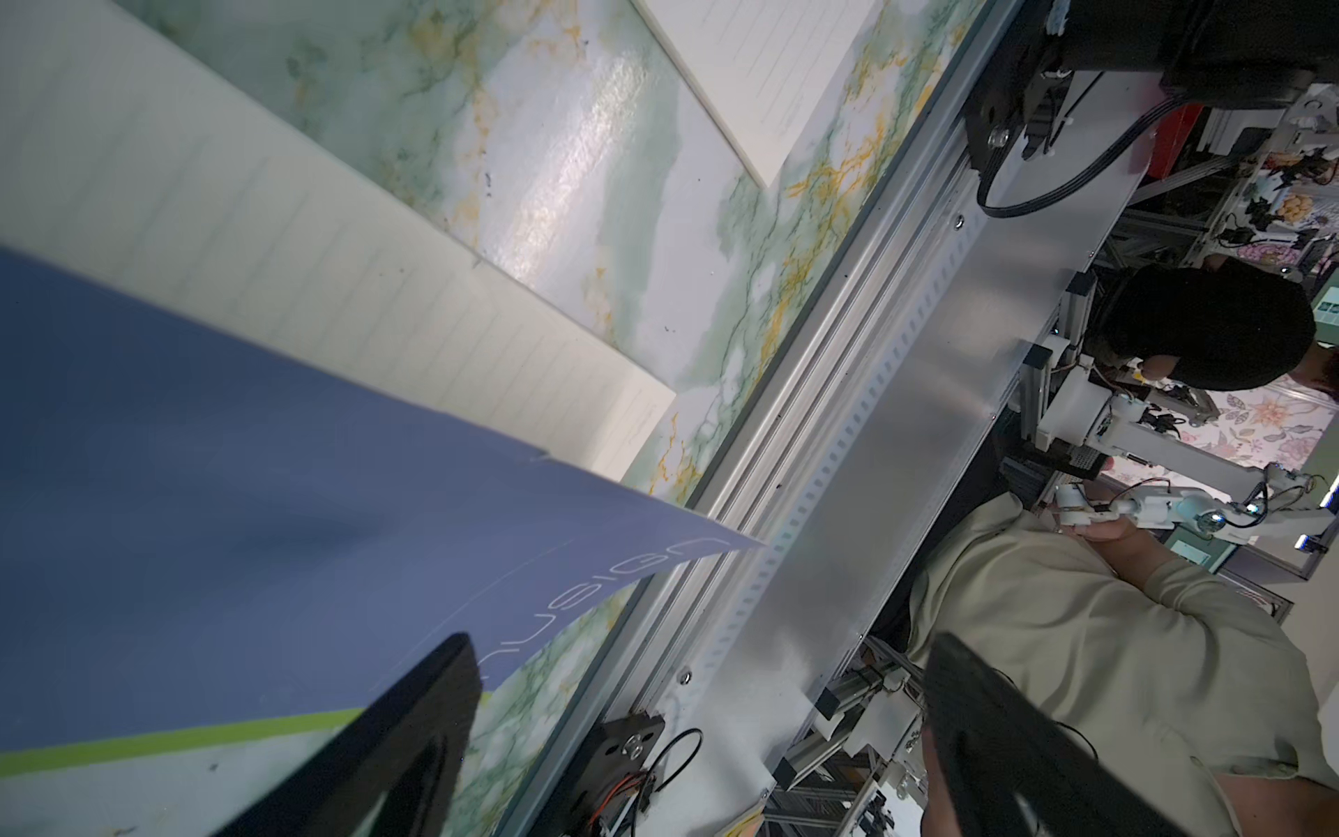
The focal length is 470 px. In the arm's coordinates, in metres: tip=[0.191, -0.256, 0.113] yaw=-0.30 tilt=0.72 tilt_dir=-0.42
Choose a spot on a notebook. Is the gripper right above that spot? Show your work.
Notebook: pixel (164, 190)
Going straight down, the gripper lands at: (501, 435)
Gap right in the image ≈ -0.048 m
Gap up in the image ≈ 0.077 m
Image right, in the arm's axes = (cos(yaw), sin(yaw)) = (cos(-0.30), sin(-0.30)) = (0.955, -0.296)
Image up, in the arm's axes = (-sin(yaw), cos(yaw)) = (0.296, 0.955)
Move = gap right × image right + gap up × image up = -0.048 × (0.955, -0.296) + 0.077 × (0.296, 0.955) = (-0.023, 0.088) m
New position = tip + move = (0.191, -0.256) + (-0.023, 0.088) = (0.168, -0.168) m
Distance to move = √((-0.023)² + 0.088²) = 0.091 m
Lined up (within 0.02 m)? 0.091 ≥ 0.02, so no
